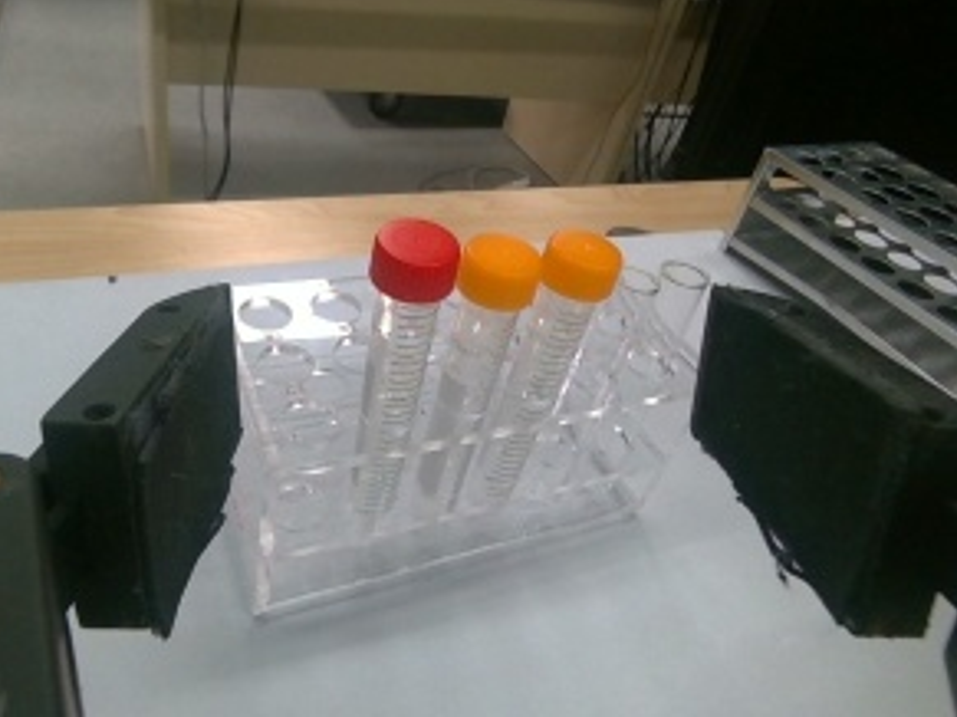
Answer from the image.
Query: Tell me how far into the scene the red cap near (416, 251) sits, measured from the camera.
Result: 16.7 centimetres
Query: how wide would u say the red cap near (416, 251) is
Result: 2.0 centimetres
